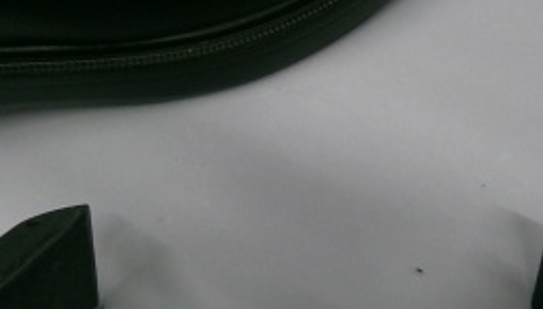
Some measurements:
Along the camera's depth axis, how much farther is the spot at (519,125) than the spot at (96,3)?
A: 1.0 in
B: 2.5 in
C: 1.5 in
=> A
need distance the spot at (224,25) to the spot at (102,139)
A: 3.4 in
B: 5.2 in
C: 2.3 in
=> C
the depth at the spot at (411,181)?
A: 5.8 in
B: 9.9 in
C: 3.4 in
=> A
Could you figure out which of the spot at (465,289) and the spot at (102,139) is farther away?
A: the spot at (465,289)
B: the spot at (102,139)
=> B
